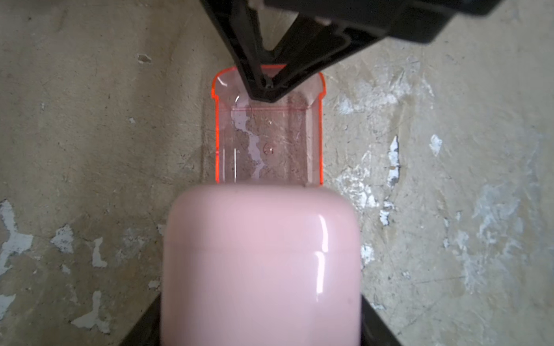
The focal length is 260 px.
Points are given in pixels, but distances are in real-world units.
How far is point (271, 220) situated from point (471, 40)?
173 mm

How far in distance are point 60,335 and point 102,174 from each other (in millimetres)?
85

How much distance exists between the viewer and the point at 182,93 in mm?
157

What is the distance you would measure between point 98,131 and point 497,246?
23.5 cm

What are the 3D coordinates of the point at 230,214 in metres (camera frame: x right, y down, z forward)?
(-0.012, 0.009, 0.066)

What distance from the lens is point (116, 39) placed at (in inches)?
6.25

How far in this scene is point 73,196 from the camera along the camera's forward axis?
15.3 centimetres

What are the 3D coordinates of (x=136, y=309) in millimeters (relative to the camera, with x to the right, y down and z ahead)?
(-78, 70, 150)

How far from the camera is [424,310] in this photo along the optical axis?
0.496 ft

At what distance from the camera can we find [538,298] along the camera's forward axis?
0.152 m

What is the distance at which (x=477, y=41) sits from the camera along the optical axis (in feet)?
0.523

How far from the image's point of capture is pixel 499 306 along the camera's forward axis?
0.152 m

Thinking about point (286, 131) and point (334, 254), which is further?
point (286, 131)

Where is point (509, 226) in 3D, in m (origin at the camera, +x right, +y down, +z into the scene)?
(0.125, 0.026, 0.154)

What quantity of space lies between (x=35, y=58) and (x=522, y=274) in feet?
1.017

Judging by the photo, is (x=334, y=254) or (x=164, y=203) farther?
(x=164, y=203)

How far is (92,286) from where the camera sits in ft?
0.494

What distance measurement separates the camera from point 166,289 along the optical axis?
6.8 centimetres

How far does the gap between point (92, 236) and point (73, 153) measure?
49mm

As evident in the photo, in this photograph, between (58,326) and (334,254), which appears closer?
(334,254)

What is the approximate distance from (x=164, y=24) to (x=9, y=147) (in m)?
0.121
